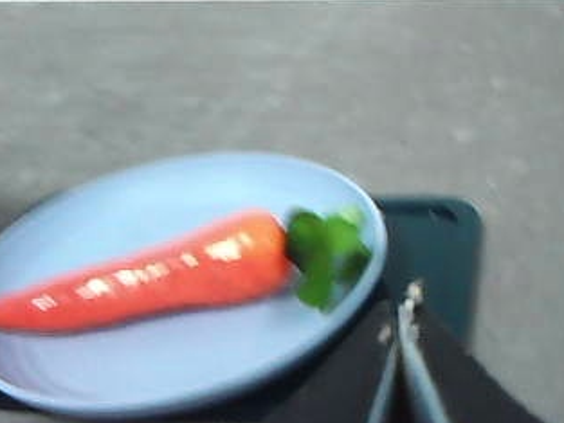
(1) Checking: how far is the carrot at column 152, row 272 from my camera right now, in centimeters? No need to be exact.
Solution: Its depth is about 38 centimeters.
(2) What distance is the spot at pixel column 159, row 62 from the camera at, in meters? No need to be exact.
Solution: About 0.69 meters.
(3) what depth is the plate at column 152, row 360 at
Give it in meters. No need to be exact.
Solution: Estimated at 0.38 meters.
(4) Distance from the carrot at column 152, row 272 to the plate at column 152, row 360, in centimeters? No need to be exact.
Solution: It comes to 4 centimeters.
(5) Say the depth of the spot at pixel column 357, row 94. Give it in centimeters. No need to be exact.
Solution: Close to 59 centimeters.
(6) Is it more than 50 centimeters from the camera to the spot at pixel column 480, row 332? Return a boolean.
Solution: false
